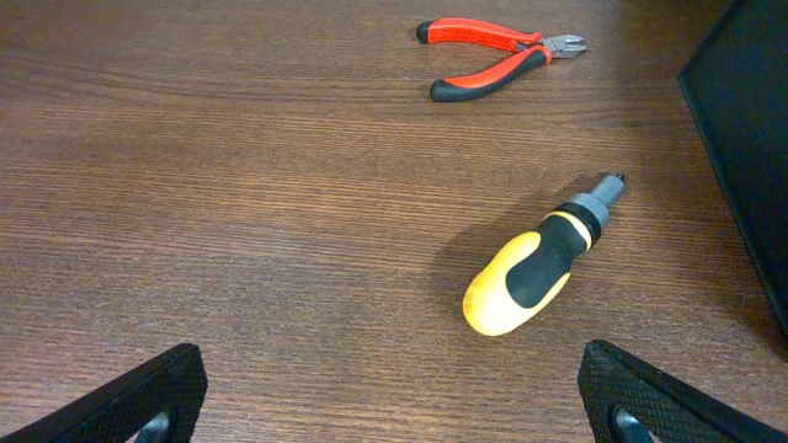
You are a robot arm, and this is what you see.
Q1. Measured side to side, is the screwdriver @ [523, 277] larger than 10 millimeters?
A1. yep

